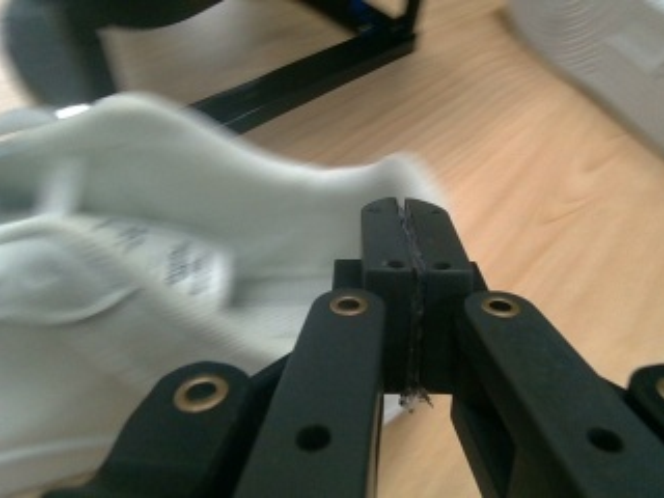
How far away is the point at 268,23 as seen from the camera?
369mm

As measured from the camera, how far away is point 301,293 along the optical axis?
187 mm

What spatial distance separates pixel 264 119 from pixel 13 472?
21.9 centimetres

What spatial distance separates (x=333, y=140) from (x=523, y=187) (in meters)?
0.129

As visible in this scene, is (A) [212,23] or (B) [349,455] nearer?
(B) [349,455]

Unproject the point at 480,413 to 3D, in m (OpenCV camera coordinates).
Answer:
(0.025, 0.028, 0.075)

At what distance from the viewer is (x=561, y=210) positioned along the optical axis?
27.6cm

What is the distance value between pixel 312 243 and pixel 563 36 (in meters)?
0.332

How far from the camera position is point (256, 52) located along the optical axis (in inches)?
13.48

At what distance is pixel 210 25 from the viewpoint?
356 millimetres

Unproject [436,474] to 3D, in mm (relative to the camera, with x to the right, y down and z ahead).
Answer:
(42, 90, 177)

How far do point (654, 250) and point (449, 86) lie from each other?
0.189 meters

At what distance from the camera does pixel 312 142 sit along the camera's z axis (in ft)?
0.947

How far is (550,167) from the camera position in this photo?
30.2 centimetres

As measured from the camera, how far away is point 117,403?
15.9 cm

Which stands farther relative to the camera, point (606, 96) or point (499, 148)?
point (606, 96)

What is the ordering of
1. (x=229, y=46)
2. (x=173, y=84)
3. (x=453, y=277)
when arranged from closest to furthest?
1. (x=453, y=277)
2. (x=173, y=84)
3. (x=229, y=46)

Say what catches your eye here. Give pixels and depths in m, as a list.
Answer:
- blurred shoe (137,301): 0.138 m
